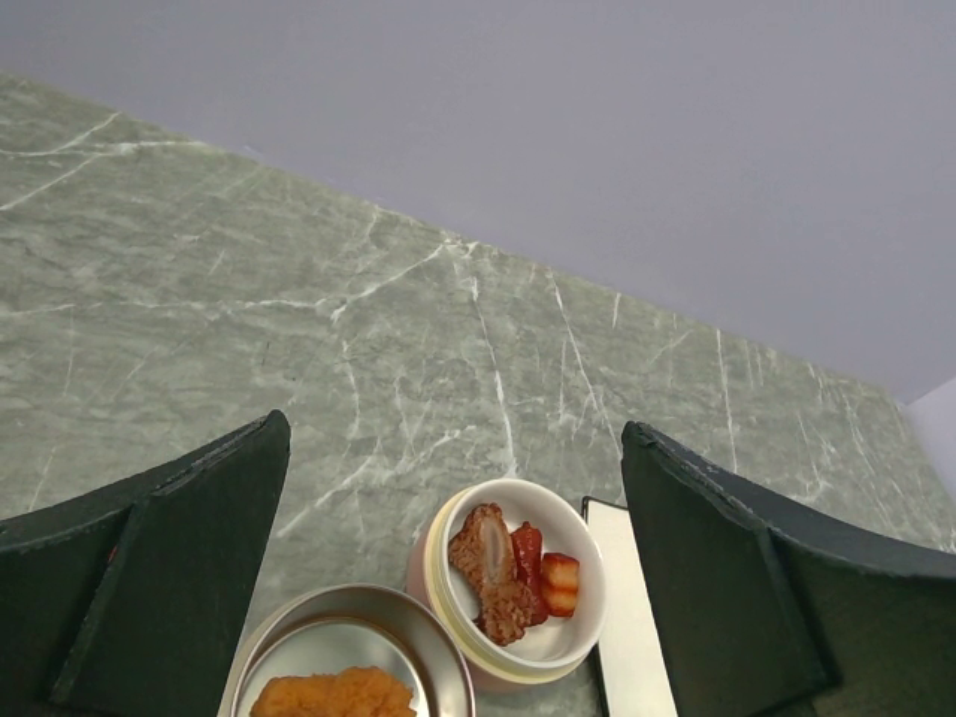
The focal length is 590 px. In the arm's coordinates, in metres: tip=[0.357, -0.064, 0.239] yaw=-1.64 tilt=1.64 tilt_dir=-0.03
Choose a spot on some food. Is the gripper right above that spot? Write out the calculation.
Food: pixel (360, 690)
Going straight down, the gripper lands at: (278, 659)
Gap right in the picture ≈ 0.036 m
Gap up in the picture ≈ -0.015 m
Picture right, in the arm's axes = (cos(yaw), sin(yaw)) = (cos(-1.64), sin(-1.64)) = (-0.069, -0.998)
Picture up, in the arm's axes = (-sin(yaw), cos(yaw)) = (0.998, -0.069)
Move = gap right × picture right + gap up × picture up = 0.036 × (-0.069, -0.998) + (-0.015) × (0.998, -0.069) = (-0.017, -0.035) m
Goal = tip + move = (0.357, -0.064) + (-0.017, -0.035) = (0.340, -0.099) m
Distance to move = √((-0.017)² + (-0.035)²) = 0.039 m
Lined up (within 0.02 m)? 0.039 ≥ 0.02, so no
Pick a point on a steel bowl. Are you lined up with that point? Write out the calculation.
Steel bowl: pixel (330, 631)
Going straight down, the gripper lands at: (278, 659)
Gap right in the picture ≈ 0.023 m
Gap up in the picture ≈ 0.018 m
Picture right, in the arm's axes = (cos(yaw), sin(yaw)) = (cos(-1.64), sin(-1.64)) = (-0.069, -0.998)
Picture up, in the arm's axes = (-sin(yaw), cos(yaw)) = (0.998, -0.069)
Move = gap right × picture right + gap up × picture up = 0.023 × (-0.069, -0.998) + 0.018 × (0.998, -0.069) = (0.016, -0.024) m
Goal = tip + move = (0.357, -0.064) + (0.016, -0.024) = (0.373, -0.088) m
Distance to move = √(0.016² + (-0.024)²) = 0.029 m
Lined up (within 0.02 m)? 0.029 ≥ 0.02, so no
